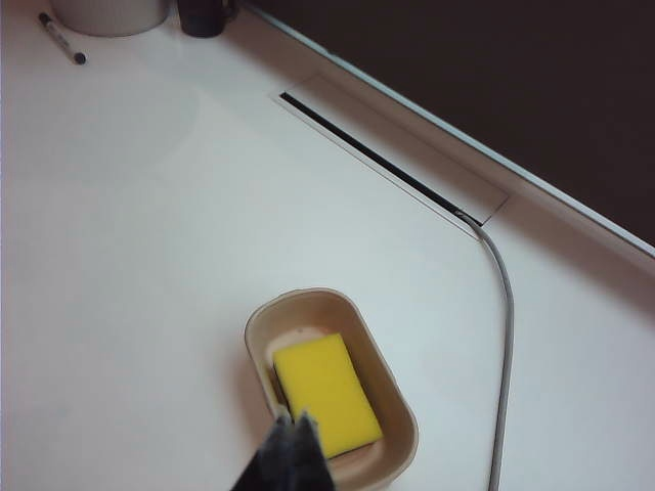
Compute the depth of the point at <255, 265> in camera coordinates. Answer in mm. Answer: 536 mm
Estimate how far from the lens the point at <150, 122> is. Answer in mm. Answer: 673 mm
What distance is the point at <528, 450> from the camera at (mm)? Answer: 434 mm
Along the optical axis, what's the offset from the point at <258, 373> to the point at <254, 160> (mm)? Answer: 232 mm
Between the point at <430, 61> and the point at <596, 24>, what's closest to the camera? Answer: The point at <596, 24>
